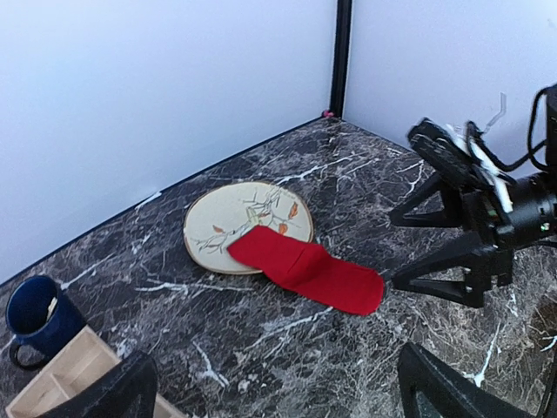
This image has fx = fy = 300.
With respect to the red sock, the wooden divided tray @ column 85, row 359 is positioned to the left in the frame.
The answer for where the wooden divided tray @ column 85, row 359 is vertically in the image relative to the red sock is down.
